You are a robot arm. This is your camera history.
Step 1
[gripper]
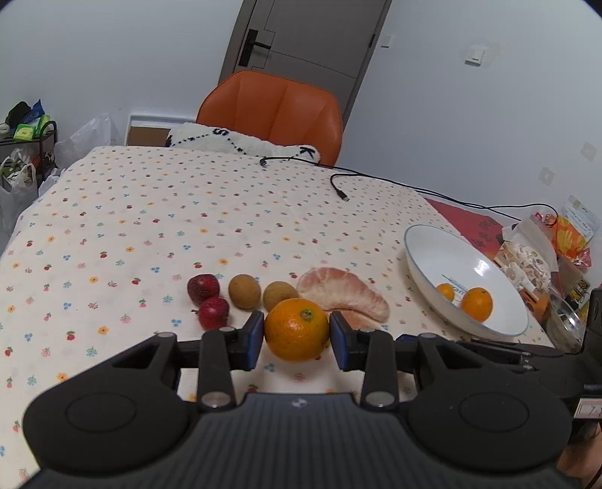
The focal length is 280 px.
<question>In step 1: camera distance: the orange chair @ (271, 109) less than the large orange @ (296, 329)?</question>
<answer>No</answer>
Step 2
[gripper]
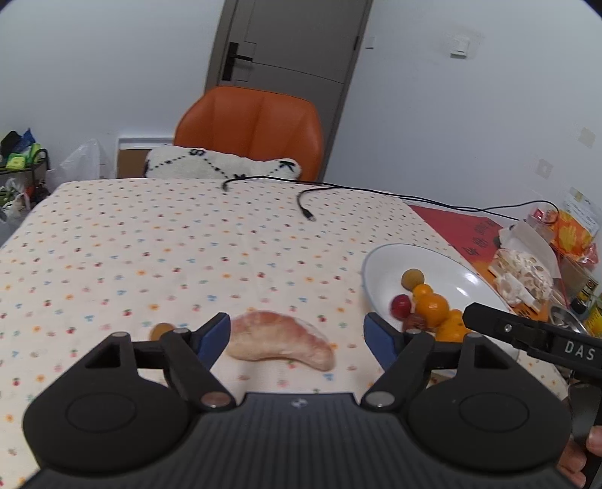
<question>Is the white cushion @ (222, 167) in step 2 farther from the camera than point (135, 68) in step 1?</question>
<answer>No</answer>
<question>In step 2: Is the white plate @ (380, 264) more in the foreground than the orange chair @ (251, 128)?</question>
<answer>Yes</answer>
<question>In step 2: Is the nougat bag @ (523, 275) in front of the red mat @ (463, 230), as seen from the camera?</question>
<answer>Yes</answer>
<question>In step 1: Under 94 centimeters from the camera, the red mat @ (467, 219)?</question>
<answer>Yes</answer>
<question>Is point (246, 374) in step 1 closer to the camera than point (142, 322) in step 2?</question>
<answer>Yes</answer>
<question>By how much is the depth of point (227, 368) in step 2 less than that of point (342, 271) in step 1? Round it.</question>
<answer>6 centimeters</answer>
